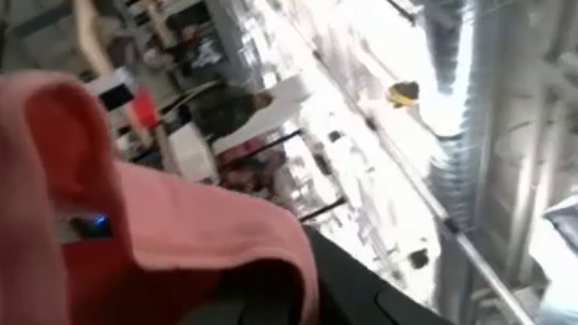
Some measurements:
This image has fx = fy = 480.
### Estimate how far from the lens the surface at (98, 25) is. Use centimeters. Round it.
270 centimeters

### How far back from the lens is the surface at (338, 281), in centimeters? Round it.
7 centimeters

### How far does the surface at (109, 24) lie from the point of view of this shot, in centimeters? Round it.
286 centimeters

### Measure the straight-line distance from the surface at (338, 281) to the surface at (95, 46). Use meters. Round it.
2.73 meters

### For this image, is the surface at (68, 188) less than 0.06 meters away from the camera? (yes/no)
no

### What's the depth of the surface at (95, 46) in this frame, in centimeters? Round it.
250 centimeters

